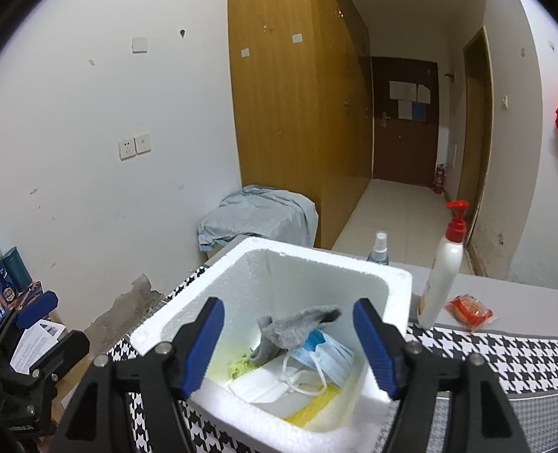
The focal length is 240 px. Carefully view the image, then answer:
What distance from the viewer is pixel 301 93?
1.172m

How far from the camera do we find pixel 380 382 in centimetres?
6.7

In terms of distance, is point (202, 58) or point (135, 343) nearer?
point (135, 343)

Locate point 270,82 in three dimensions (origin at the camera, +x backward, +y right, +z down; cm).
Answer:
(-121.5, -5.6, -87.2)

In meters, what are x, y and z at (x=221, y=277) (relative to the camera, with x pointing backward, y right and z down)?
(-0.207, -0.053, 0.046)

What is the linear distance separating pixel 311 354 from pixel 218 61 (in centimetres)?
158.3

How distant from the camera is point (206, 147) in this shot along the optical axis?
1294 mm

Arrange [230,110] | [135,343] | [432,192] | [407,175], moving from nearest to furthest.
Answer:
[135,343]
[230,110]
[432,192]
[407,175]

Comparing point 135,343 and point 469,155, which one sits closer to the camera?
point 135,343

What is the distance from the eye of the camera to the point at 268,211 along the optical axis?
131.5 centimetres

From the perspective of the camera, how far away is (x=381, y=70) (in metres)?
2.718

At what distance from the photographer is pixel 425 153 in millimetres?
2955

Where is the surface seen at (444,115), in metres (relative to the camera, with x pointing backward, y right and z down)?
(-2.533, 2.409, -1.706)

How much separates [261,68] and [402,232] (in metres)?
1.824

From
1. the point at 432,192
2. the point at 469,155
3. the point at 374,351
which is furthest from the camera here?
the point at 432,192

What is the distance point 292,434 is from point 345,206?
2097 millimetres

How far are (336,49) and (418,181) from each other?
2663 mm

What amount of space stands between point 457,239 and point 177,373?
317 mm

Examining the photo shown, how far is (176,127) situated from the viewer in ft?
3.507

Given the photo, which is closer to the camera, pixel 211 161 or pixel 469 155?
pixel 211 161

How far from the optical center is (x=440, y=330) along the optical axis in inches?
10.87

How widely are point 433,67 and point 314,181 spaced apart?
3053mm

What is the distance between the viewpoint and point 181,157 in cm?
114.7
